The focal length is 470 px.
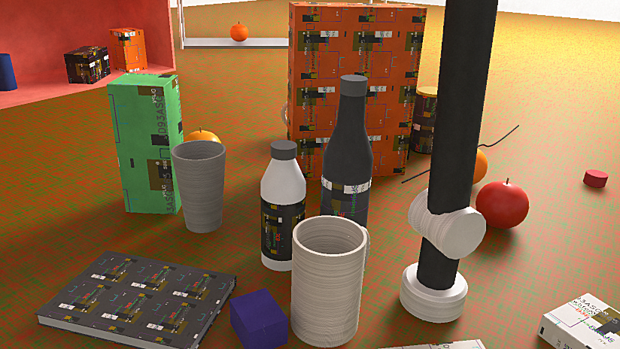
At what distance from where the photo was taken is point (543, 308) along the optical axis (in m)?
0.528

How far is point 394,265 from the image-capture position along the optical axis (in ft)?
1.938

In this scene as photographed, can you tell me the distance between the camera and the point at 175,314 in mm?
477

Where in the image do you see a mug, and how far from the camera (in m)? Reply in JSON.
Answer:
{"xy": [327, 279], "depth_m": 0.427}

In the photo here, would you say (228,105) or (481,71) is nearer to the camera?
(481,71)

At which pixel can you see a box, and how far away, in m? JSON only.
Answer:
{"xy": [147, 140], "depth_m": 0.632}

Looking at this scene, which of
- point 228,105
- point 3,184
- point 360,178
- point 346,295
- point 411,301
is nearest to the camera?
point 346,295

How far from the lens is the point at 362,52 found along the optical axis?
0.721 metres

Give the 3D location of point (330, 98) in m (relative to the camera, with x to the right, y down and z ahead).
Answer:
(0.033, -0.121, 0.743)

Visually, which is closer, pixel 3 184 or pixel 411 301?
pixel 411 301

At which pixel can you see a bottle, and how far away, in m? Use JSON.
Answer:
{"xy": [348, 156], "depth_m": 0.526}

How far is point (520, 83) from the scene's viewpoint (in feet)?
4.884

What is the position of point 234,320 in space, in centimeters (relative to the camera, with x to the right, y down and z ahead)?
(-7.7, 14.8, 47.3)

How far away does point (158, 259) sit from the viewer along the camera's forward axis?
0.584 m

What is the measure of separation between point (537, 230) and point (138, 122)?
0.584 m

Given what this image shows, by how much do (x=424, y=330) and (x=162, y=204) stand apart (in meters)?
0.400

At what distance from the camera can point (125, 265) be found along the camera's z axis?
548 millimetres

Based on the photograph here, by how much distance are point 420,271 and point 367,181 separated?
11.7 centimetres

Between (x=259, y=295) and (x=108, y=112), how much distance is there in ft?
2.570

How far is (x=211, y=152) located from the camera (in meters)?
0.647
